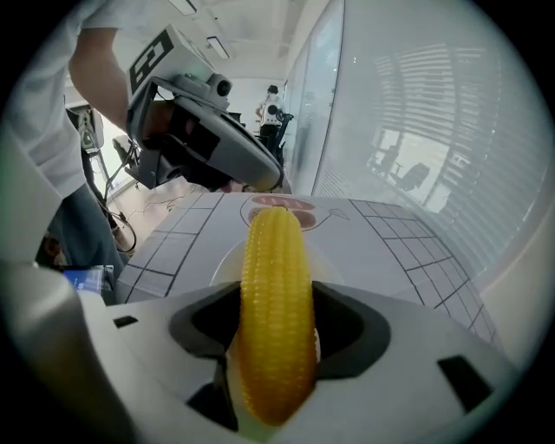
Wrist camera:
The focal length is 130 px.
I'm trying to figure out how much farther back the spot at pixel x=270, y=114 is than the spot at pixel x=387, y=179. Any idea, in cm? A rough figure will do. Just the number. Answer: 102
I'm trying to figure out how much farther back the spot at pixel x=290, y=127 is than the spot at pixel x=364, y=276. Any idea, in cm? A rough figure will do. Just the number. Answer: 187
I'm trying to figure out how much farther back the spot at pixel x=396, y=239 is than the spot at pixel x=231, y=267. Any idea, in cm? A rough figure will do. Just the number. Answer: 6
